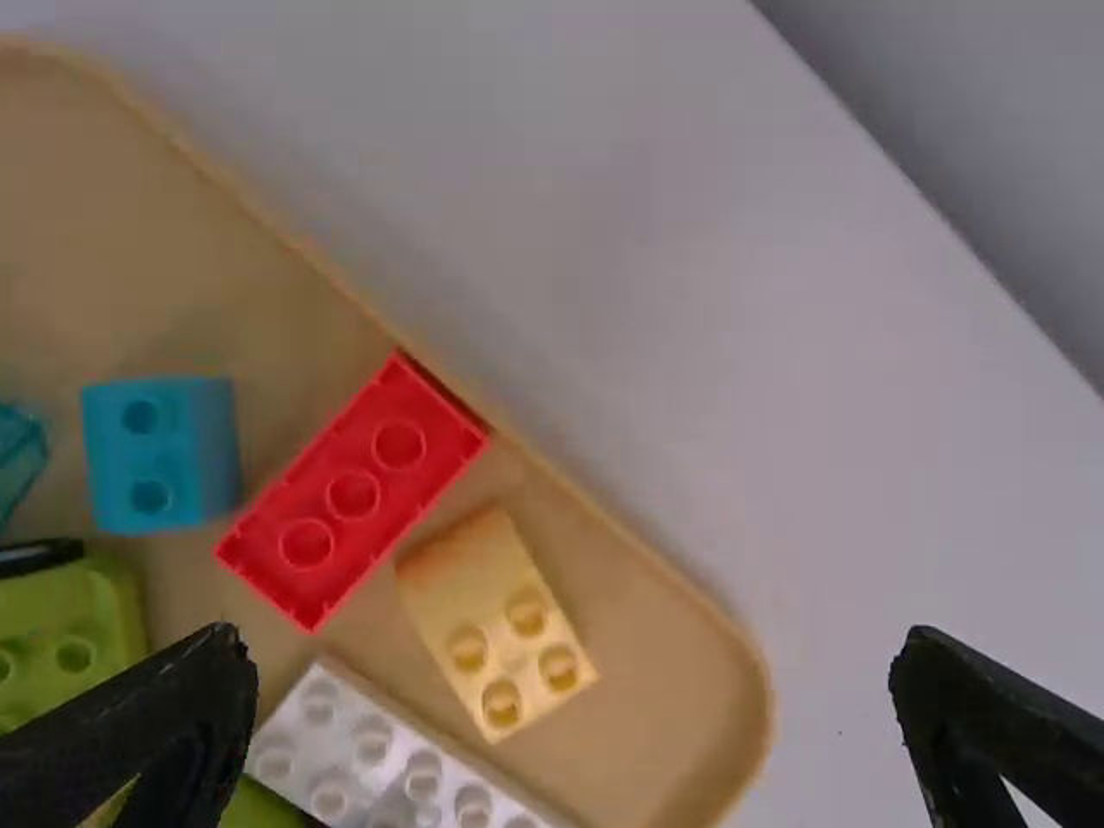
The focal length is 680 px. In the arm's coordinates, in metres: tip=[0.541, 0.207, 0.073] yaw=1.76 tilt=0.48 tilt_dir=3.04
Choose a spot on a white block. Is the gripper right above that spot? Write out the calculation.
White block: pixel (388, 759)
Where the gripper would land: (524, 556)
Error right in the image ≈ -0.035 m
Error up in the image ≈ -0.052 m
Image right, in the arm's axes = (cos(yaw), sin(yaw)) = (cos(1.76), sin(1.76)) = (-0.188, 0.982)
Image up, in the arm's axes = (-sin(yaw), cos(yaw)) = (-0.982, -0.188)
Move = error right · image right + error up · image up = -0.035 · (-0.188, 0.982) + (-0.052) · (-0.982, -0.188) = (0.058, -0.025) m
New position = tip + move = (0.541, 0.207) + (0.058, -0.025) = (0.599, 0.182) m
Length of the move = √(0.058² + (-0.025)²) = 0.063 m
Lined up (within 0.02 m)? 0.063 ≥ 0.02, so no
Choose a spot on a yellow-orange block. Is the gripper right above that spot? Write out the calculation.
Yellow-orange block: pixel (497, 627)
Where the gripper would land: (524, 556)
Error right in the image ≈ -0.008 m
Error up in the image ≈ -0.018 m
Image right, in the arm's axes = (cos(yaw), sin(yaw)) = (cos(1.76), sin(1.76)) = (-0.188, 0.982)
Image up, in the arm's axes = (-sin(yaw), cos(yaw)) = (-0.982, -0.188)
Move = error right · image right + error up · image up = -0.008 · (-0.188, 0.982) + (-0.018) · (-0.982, -0.188) = (0.019, -0.004) m
New position = tip + move = (0.541, 0.207) + (0.019, -0.004) = (0.560, 0.203) m
Length of the move = √(0.019² + (-0.004)²) = 0.019 m
Lined up (within 0.02 m)? 0.019 < 0.02, so yes
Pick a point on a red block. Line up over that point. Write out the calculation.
Red block: pixel (354, 492)
Where the gripper would land: (524, 556)
Error right in the image ≈ -0.043 m
Error up in the image ≈ 0.017 m
Image right, in the arm's axes = (cos(yaw), sin(yaw)) = (cos(1.76), sin(1.76)) = (-0.188, 0.982)
Image up, in the arm's axes = (-sin(yaw), cos(yaw)) = (-0.982, -0.188)
Move = error right · image right + error up · image up = -0.043 · (-0.188, 0.982) + 0.017 · (-0.982, -0.188) = (-0.009, -0.045) m
New position = tip + move = (0.541, 0.207) + (-0.009, -0.045) = (0.532, 0.162) m
Length of the move = √((-0.009)² + (-0.045)²) = 0.046 m
Already lined up (within 0.02 m)? 0.046 ≥ 0.02, so no
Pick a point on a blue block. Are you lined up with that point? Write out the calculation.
Blue block: pixel (161, 452)
Where the gripper would land: (524, 556)
Error right in the image ≈ -0.080 m
Error up in the image ≈ 0.029 m
Image right, in the arm's axes = (cos(yaw), sin(yaw)) = (cos(1.76), sin(1.76)) = (-0.188, 0.982)
Image up, in the arm's axes = (-sin(yaw), cos(yaw)) = (-0.982, -0.188)
Move = error right · image right + error up · image up = -0.080 · (-0.188, 0.982) + 0.029 · (-0.982, -0.188) = (-0.013, -0.084) m
New position = tip + move = (0.541, 0.207) + (-0.013, -0.084) = (0.528, 0.123) m
Length of the move = √((-0.013)² + (-0.084)²) = 0.085 m
Lined up (within 0.02 m)? 0.085 ≥ 0.02, so no
